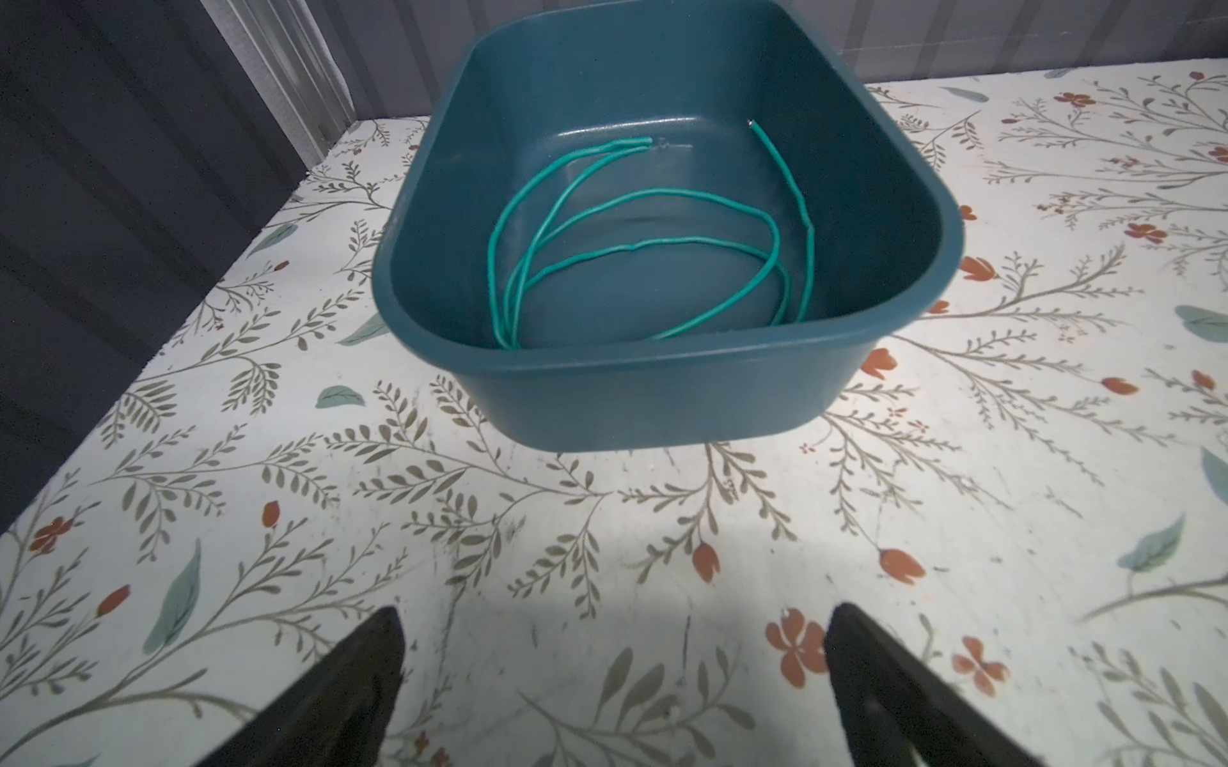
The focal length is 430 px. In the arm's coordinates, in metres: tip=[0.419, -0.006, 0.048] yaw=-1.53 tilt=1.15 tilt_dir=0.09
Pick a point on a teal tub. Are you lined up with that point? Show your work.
Teal tub: pixel (632, 404)
Spot straight below the gripper: (624, 660)
Error right in the picture ≈ 0.007 m
Error up in the picture ≈ 0.052 m
Picture right, in the arm's axes = (cos(yaw), sin(yaw)) = (cos(-1.53), sin(-1.53)) = (0.041, -0.999)
Picture up, in the arm's axes = (-sin(yaw), cos(yaw)) = (0.999, 0.041)
Move = error right × picture right + error up × picture up = 0.007 × (0.041, -0.999) + 0.052 × (0.999, 0.041) = (0.052, -0.005) m
Target = tip + move = (0.419, -0.006) + (0.052, -0.005) = (0.471, -0.011) m
Length of the move = √(0.052² + (-0.005)²) = 0.052 m
Lined up (within 0.02 m)? 0.052 ≥ 0.02, so no
